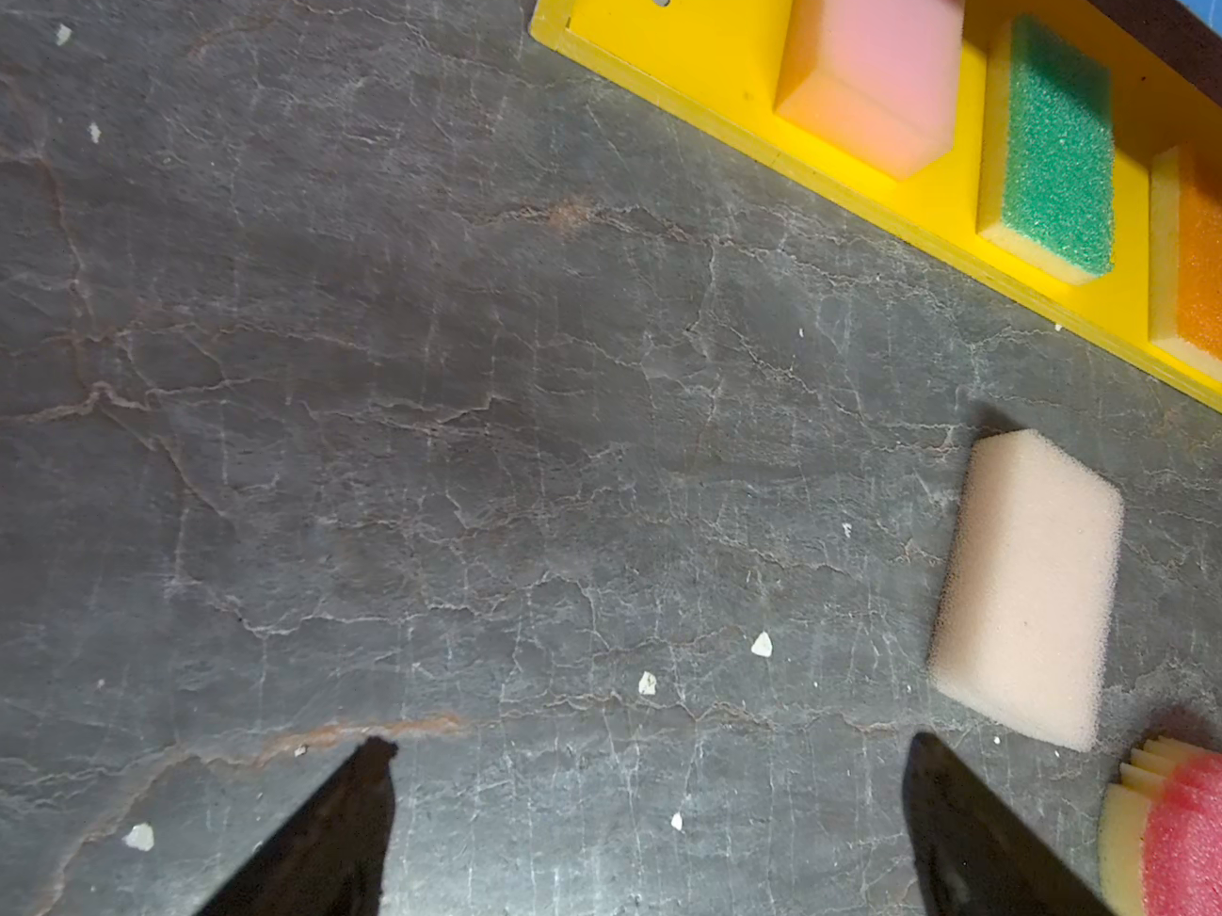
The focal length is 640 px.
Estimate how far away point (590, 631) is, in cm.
21.7
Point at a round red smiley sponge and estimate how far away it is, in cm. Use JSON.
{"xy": [1211, 841], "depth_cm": 26.8}
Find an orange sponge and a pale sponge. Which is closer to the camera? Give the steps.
Orange sponge: at (1204, 200), depth ≈ 36.4 cm
Pale sponge: at (1035, 558), depth ≈ 27.0 cm
Depths: 27.0 < 36.4
Answer: pale sponge
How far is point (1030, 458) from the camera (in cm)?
27.9
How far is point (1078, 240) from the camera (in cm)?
30.9
